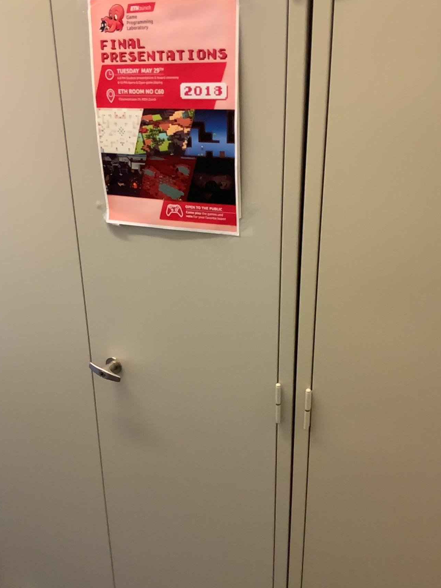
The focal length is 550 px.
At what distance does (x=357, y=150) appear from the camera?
90cm

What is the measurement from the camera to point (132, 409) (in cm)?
131

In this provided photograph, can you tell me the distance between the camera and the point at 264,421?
117 cm

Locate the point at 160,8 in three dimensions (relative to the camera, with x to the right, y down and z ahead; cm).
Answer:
(-10, -49, 94)

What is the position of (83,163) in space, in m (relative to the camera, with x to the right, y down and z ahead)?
(-0.28, -0.27, 1.13)

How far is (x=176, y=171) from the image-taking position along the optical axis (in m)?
1.04

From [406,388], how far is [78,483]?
37.0 inches

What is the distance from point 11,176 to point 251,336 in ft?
2.13

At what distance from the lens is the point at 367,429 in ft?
3.50

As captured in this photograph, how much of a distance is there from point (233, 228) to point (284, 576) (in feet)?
2.72

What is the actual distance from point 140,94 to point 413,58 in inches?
19.0

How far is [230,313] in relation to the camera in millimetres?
1108

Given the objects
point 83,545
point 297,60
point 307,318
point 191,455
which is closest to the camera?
point 297,60

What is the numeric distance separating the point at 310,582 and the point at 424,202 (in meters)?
0.90

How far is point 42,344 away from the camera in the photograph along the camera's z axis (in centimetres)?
137

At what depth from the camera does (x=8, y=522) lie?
1.70 meters

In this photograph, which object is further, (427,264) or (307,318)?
(307,318)

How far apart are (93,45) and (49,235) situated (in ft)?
1.40

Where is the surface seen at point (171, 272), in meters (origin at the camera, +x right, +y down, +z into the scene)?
(-0.10, -0.04, 1.13)

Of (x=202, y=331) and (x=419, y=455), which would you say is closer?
(x=419, y=455)

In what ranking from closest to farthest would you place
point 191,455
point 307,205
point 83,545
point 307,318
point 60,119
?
point 307,205 → point 307,318 → point 60,119 → point 191,455 → point 83,545

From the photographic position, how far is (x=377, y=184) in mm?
902
